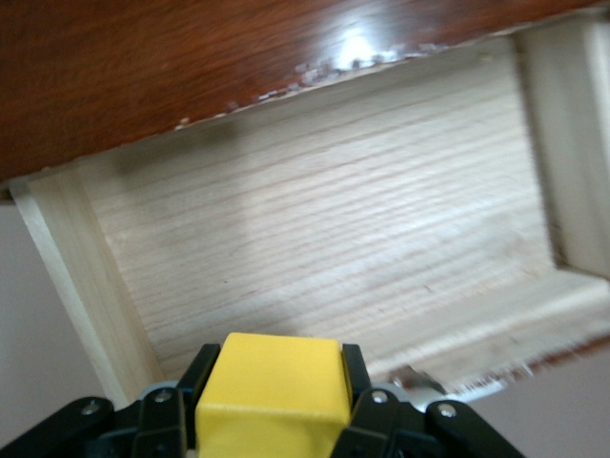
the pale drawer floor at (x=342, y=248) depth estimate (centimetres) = 25.4
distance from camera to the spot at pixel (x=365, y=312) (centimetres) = 26.2
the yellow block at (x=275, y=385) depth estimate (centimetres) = 12.1
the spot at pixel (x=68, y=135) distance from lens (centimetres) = 15.0
